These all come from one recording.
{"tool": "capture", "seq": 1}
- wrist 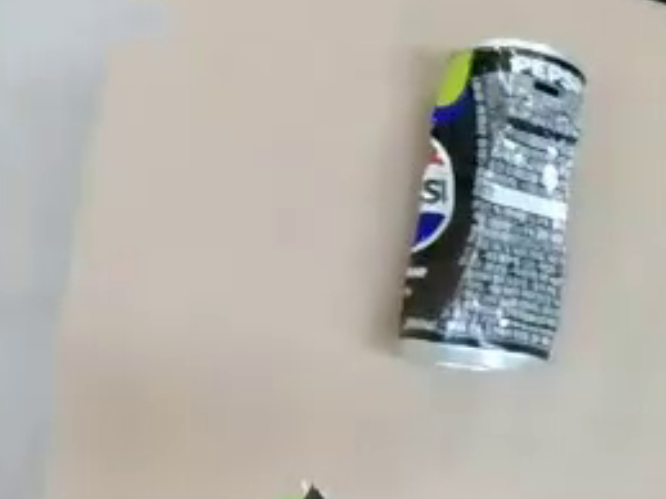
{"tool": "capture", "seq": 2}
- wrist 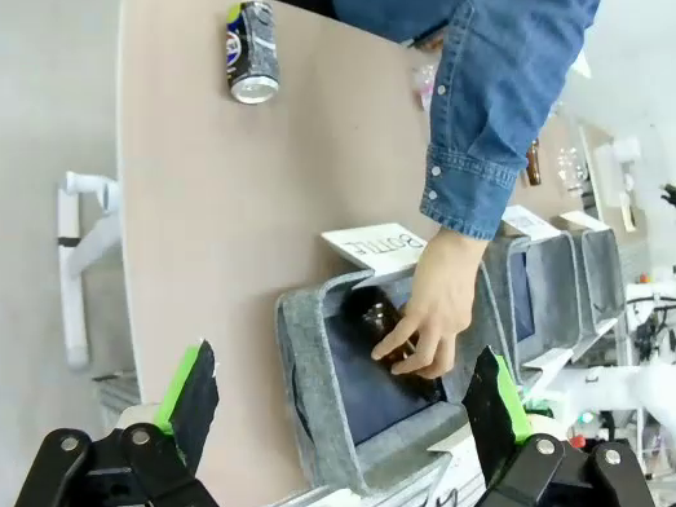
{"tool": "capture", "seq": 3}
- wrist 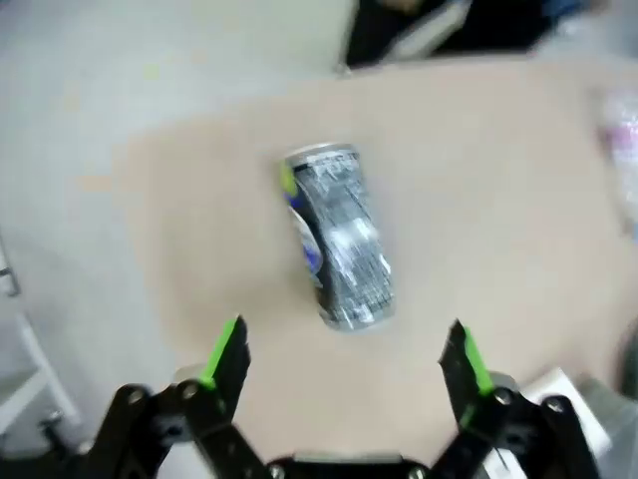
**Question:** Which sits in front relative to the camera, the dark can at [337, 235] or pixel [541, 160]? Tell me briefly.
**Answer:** The dark can at [337, 235] is closer to the camera.

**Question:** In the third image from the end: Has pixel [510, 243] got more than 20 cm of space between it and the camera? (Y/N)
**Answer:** Y

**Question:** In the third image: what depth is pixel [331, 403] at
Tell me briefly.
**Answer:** Pixel [331, 403] sits about 28.6 cm away.

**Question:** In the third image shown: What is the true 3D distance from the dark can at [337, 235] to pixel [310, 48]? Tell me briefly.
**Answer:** The distance is about 85.5 cm.

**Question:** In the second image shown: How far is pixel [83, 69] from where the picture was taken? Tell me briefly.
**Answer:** Approximately 118.9 cm.

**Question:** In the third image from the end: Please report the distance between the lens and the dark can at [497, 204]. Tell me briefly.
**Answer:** Roughly 31.1 cm.

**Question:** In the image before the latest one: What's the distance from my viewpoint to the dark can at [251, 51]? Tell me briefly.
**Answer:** I'd say 47.3 cm.

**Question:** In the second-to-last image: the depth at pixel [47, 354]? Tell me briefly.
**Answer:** Maybe 102.7 cm.

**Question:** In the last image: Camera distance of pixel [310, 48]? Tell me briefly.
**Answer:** That's 88.9 cm.

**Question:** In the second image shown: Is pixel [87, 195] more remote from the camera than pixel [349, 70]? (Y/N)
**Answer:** Y

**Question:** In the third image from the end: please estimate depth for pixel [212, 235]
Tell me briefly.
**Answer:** 34.2 cm, roughly.

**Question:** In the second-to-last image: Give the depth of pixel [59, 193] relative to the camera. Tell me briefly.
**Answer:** 111.1 cm from the camera.

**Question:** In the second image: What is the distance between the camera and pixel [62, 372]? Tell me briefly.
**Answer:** That's 104.7 cm.

